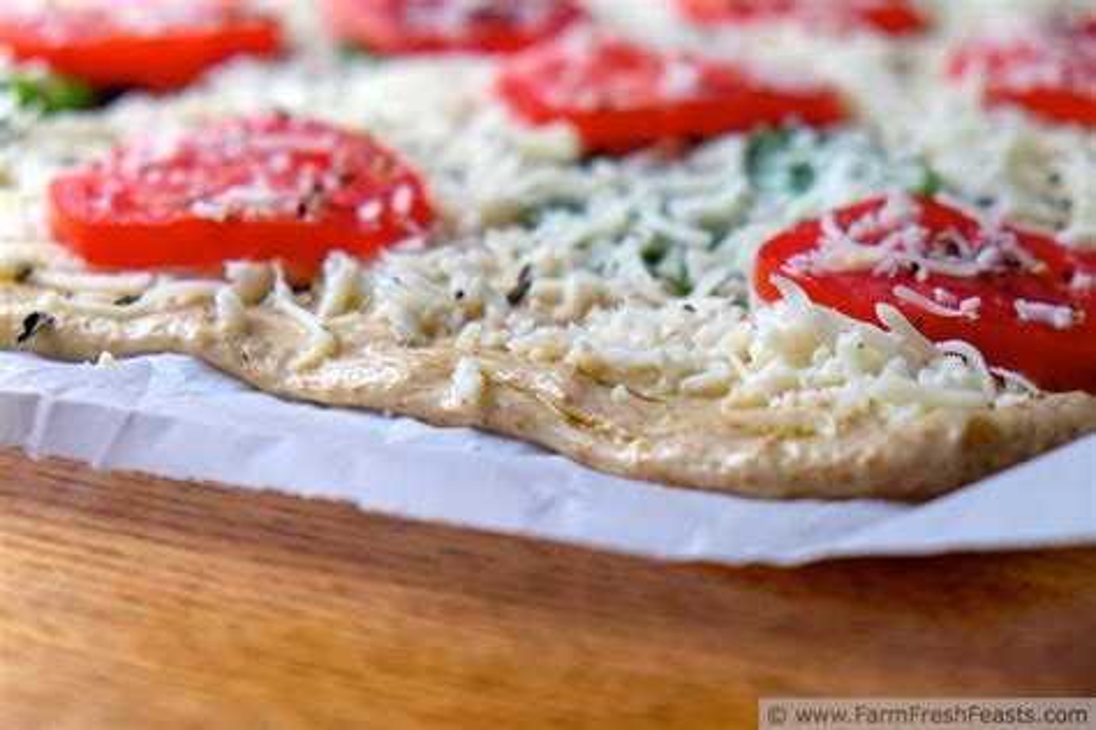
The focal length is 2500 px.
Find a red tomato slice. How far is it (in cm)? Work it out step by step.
Pixel: (239, 195)
Opposite edges: (54, 209), (424, 190)
Size in the image = √((424 - 54)² + (209 - 190)²) = 370 px
Real size ≈ 5.2 cm
Depth = focal length × real size / size in the image = 2500 × 5.2 / 370 = 35.1 cm
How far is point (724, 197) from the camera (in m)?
0.370
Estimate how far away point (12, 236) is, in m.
0.356
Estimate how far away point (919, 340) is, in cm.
30.6
